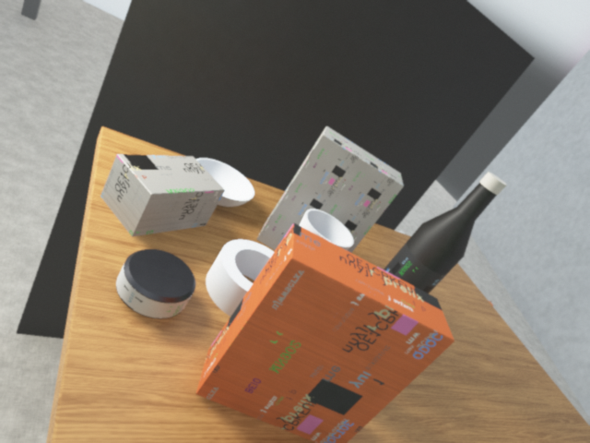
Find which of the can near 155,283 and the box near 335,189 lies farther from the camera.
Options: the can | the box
the box
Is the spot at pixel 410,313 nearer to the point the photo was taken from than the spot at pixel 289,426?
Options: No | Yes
Yes
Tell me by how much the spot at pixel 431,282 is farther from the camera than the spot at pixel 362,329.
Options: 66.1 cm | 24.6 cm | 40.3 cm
24.6 cm
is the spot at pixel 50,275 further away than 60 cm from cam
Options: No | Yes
Yes
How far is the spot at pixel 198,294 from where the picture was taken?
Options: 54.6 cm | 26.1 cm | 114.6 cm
54.6 cm
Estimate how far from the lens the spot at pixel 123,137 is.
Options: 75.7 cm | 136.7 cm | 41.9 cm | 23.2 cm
75.7 cm
